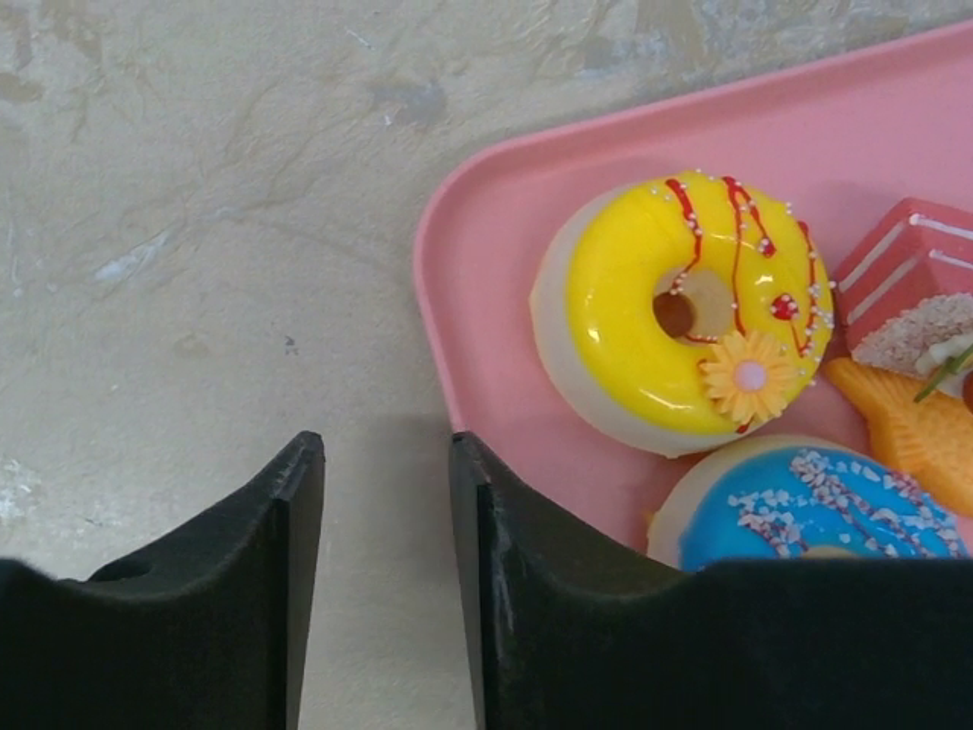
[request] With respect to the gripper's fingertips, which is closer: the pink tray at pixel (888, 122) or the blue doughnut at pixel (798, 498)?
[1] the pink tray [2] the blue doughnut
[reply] [2]
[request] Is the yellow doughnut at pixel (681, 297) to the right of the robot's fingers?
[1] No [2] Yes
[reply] [2]
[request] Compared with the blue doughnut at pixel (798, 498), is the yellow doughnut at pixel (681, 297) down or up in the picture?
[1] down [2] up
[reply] [2]
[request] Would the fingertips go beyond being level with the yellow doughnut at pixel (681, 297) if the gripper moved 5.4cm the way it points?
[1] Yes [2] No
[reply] [1]
